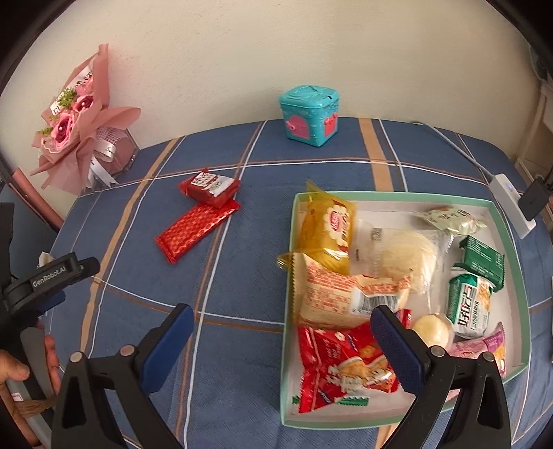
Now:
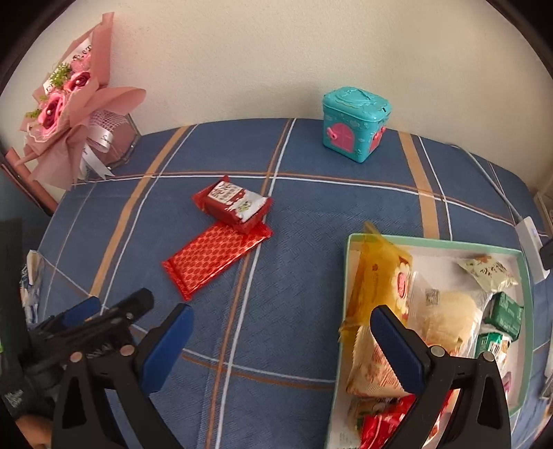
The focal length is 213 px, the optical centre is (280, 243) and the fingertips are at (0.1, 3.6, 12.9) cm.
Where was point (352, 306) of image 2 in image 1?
[297, 245]
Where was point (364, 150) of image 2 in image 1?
[319, 134]
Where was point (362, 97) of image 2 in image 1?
[311, 91]
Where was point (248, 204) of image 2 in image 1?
[219, 184]
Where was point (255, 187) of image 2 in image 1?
[228, 175]
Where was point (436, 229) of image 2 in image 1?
[390, 189]
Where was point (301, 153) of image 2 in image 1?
[267, 146]
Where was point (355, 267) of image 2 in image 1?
[302, 221]
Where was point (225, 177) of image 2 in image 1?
[205, 169]
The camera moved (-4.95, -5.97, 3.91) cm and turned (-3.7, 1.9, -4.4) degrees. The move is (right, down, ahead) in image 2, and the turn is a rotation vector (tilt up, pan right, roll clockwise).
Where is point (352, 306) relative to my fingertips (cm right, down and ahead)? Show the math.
Match in image 1: (297, 245)
Lens distortion: small
Corrected for the turn = (297, 245) rotated by (3.7, -1.9, 4.4) degrees = (290, 232)
Shift in y = 232 - 306 = -74 px
Pixels from centre = 232 - 243 = -11 px
Depth = (focal length * move down - pixels from centre * move ahead) / shift = (213 * (-5.97) - (-11) * 3.91) / (-74) = (-1271.61 - (-43.01)) / (-74) = -1228.6 / (-74) = 16.6 cm
Right of the camera: about 6.0 cm
Down from the camera: about 5.3 cm
From the fingertips = (right, down, depth) - fingertips = (6.0, 5.3, 16.6) - (0.1, 3.6, 12.9) = (5.9, 1.7, 3.7) cm
If I closed now, would that point be between the fingertips? no
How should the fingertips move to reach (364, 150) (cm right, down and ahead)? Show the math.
Match in image 1: (319, 134)
Lens distortion: too large to triangulate
Depth: about 25.2 cm
Right of the camera: about 11.4 cm
Down from the camera: about -12.5 cm
From the fingertips = (right, down, depth) - fingertips = (11.4, -12.5, 25.2) - (0.1, 3.6, 12.9) = (11.3, -16.1, 12.3) cm
If I closed now, would that point be between the fingertips? no
